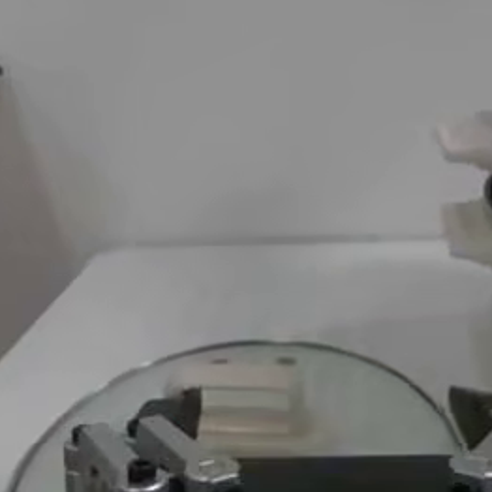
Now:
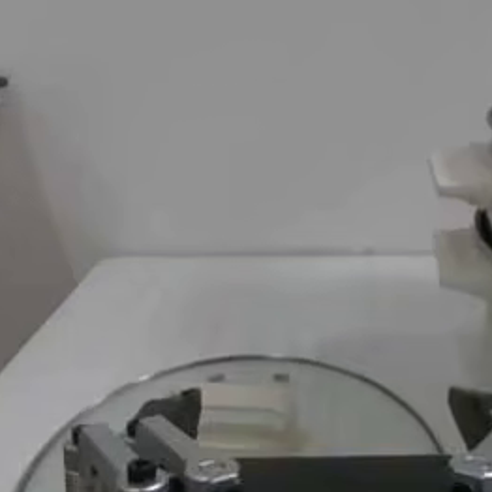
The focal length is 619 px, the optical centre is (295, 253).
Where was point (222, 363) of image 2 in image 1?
[227, 348]
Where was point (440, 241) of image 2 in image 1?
[448, 213]
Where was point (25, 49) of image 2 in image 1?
[20, 36]
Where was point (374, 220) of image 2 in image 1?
[379, 204]
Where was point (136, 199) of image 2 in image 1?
[136, 188]
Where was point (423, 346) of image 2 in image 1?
[432, 327]
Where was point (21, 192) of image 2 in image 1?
[19, 182]
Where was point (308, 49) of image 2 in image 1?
[309, 29]
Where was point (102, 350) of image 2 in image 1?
[102, 337]
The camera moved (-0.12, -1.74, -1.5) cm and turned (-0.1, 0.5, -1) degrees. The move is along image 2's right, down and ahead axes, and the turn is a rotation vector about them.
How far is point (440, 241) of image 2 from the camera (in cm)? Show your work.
Match in image 1: (448, 213)
Lens distortion: small
With the camera's turn undone = (448, 213) rotated by (0.1, -0.5, 1) degrees = (443, 215)
Shift in y = 215 - 241 = -26 px
Pixels from centre = 215 - 253 = -38 px
Depth = (focal length * move down - pixels from centre * move ahead) / shift = (619 * (-1.74) - (-38) * (-1.5)) / (-26) = (-1077.06 - 57) / (-26) = -1134.06 / (-26) = 43.6 cm
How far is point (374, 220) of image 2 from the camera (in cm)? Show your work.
Match in image 1: (379, 204)
Lens distortion: small
With the camera's turn undone = (379, 204) rotated by (0.1, -0.5, 1) degrees = (374, 204)
Shift in y = 204 - 220 = -16 px
Pixels from centre = 204 - 253 = -49 px
Depth = (focal length * move down - pixels from centre * move ahead) / shift = (619 * (-1.74) - (-49) * (-1.5)) / (-16) = (-1077.06 - 73.5) / (-16) = -1150.56 / (-16) = 71.9 cm
